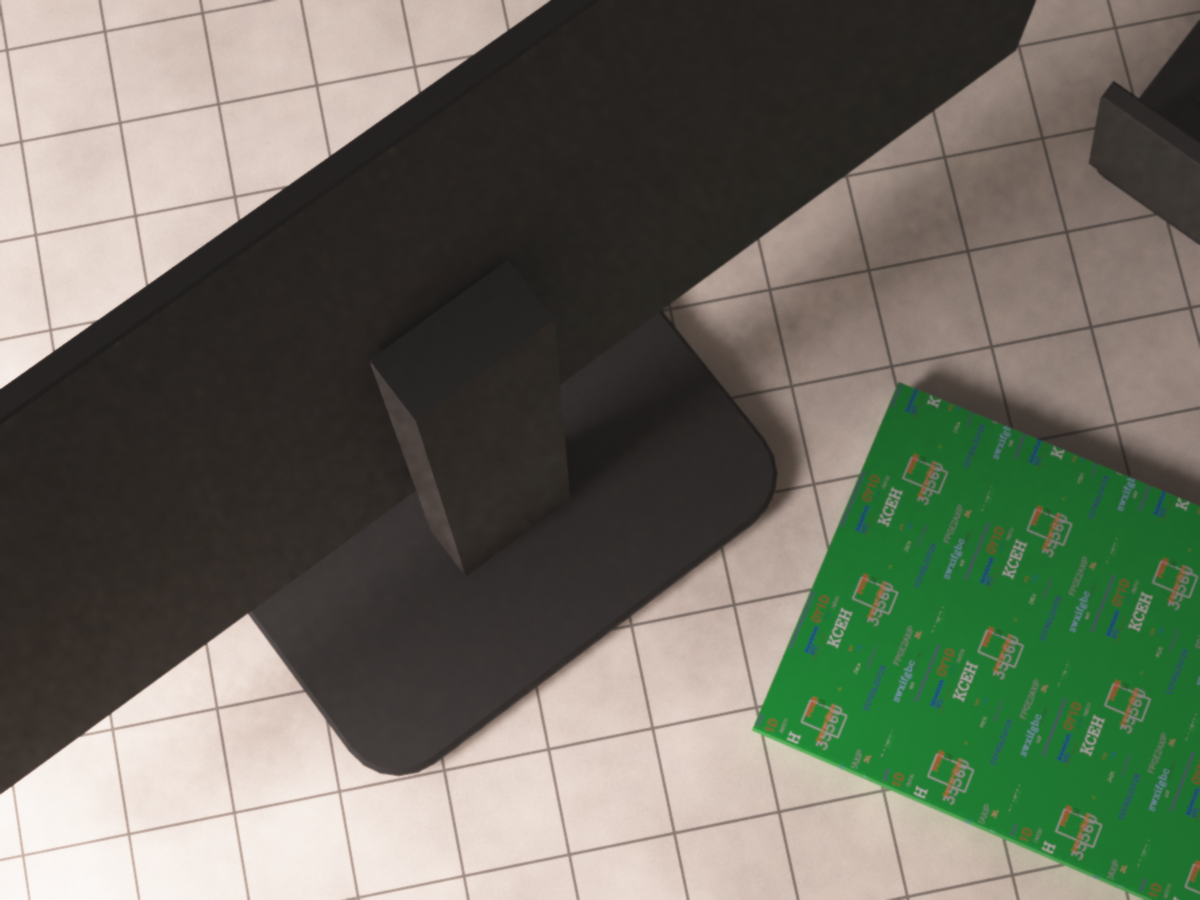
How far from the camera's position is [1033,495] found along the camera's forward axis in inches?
41.31

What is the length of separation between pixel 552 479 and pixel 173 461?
0.269m

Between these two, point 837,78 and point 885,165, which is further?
point 885,165

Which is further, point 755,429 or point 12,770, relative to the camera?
point 755,429

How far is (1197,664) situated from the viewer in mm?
1032

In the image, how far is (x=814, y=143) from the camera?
932 millimetres

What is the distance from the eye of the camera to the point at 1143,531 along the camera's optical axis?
41.16 inches

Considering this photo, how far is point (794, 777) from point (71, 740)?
29.7cm

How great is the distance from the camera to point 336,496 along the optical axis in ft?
2.975

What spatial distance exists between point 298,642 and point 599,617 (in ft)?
0.415

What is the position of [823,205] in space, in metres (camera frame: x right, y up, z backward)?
(0.099, 0.108, -1.092)

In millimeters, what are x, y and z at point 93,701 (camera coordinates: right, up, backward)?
(-189, -94, -925)

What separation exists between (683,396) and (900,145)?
0.502 ft

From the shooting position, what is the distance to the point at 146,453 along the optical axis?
0.725 m

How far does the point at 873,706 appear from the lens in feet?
3.375

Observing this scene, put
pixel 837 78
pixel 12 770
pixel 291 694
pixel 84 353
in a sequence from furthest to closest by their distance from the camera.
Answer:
1. pixel 291 694
2. pixel 12 770
3. pixel 837 78
4. pixel 84 353

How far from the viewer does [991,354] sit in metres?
1.076

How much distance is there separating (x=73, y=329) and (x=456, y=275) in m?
0.356

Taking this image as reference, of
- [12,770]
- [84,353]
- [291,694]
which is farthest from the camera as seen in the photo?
[291,694]

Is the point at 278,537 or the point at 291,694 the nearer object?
the point at 278,537

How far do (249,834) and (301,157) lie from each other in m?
0.298

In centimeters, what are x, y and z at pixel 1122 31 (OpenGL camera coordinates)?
(23.4, 18.8, -111.0)

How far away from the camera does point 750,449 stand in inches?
41.59
